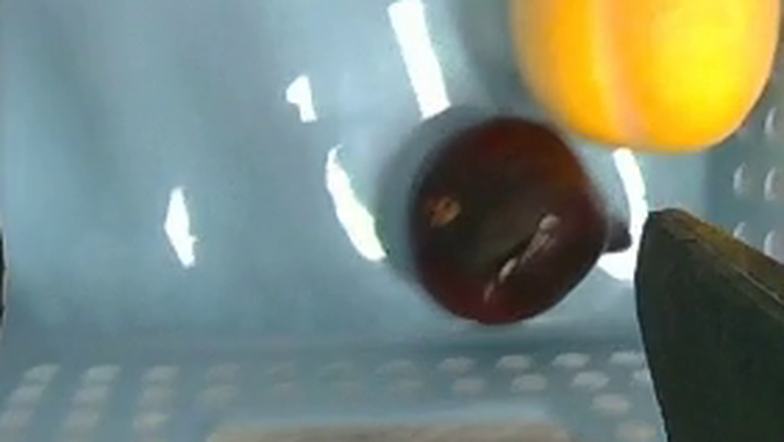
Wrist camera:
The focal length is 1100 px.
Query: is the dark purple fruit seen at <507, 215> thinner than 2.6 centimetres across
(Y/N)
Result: N
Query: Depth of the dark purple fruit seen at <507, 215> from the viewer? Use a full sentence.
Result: From where the picture was taken, the dark purple fruit seen at <507, 215> is about 25.0 centimetres away.
